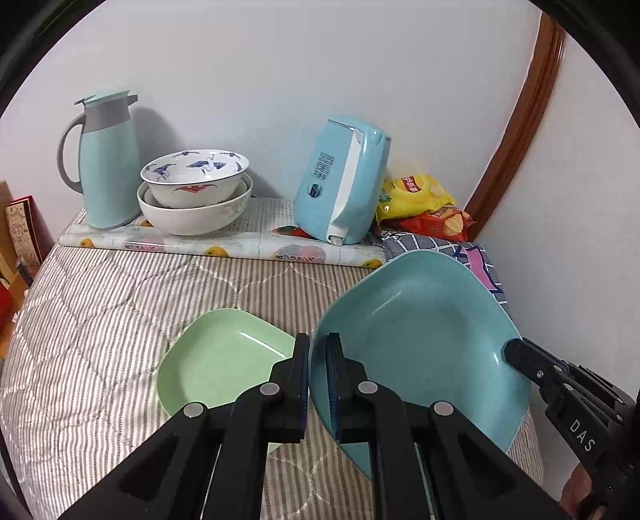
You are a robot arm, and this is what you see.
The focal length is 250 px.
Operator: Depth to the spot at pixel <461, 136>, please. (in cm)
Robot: Approximately 43.4 cm.
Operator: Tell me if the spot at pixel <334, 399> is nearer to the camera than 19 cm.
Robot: yep
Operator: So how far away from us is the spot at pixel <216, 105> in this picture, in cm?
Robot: Approximately 33.6 cm.
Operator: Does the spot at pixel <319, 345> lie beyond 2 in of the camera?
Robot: yep
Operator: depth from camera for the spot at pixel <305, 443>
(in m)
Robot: 0.213 m.
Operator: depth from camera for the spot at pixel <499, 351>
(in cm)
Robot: 13.9 cm, roughly.
